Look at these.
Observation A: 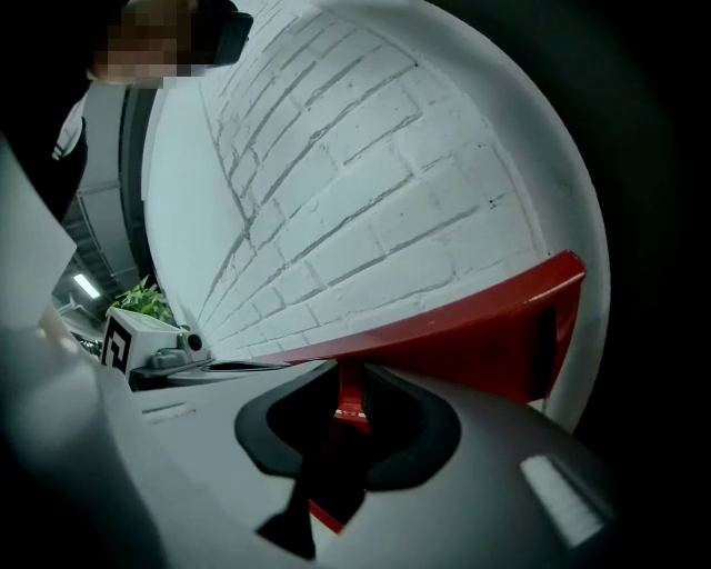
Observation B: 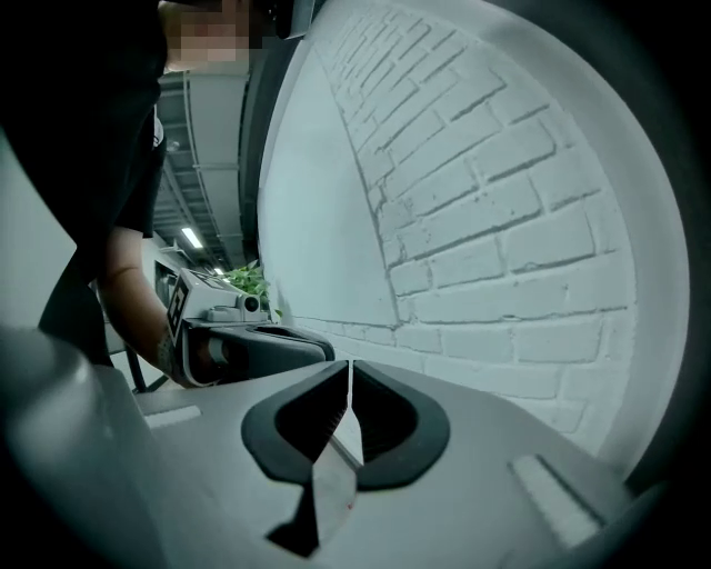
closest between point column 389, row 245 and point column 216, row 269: point column 389, row 245
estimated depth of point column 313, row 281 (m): 0.734
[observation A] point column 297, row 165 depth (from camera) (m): 0.217
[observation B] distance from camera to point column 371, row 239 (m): 0.392
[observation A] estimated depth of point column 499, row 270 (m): 0.158
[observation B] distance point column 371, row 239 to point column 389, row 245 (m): 0.058
